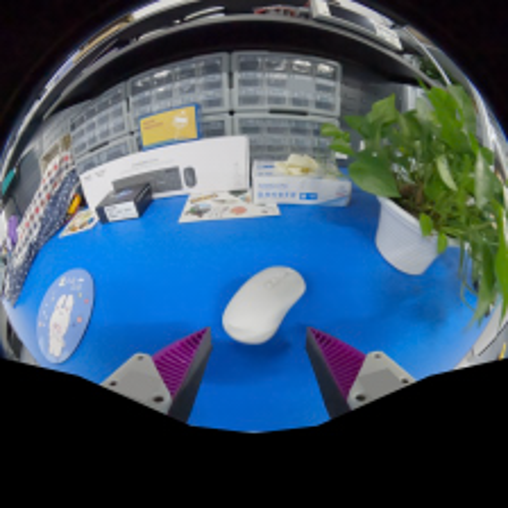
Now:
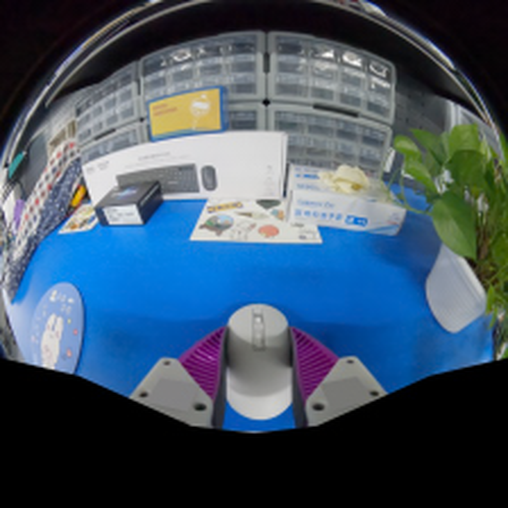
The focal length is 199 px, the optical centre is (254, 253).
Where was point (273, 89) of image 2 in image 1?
[236, 101]
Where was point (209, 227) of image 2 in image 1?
[193, 213]
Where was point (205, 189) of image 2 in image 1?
[187, 186]
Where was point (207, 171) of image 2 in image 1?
[188, 171]
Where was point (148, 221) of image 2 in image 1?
[142, 215]
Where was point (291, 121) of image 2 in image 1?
[252, 125]
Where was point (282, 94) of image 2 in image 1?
[243, 104]
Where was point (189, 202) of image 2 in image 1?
[175, 198]
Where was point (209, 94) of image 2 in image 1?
[187, 110]
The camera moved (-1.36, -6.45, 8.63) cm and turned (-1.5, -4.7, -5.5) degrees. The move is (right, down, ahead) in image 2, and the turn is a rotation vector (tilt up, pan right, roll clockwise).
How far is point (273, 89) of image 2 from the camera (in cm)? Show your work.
Match in image 1: (236, 101)
Lens distortion: too large to triangulate
Depth ≈ 27.9 cm
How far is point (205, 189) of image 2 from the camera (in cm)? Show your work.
Match in image 1: (187, 186)
Lens distortion: too large to triangulate
Depth ≈ 37.9 cm
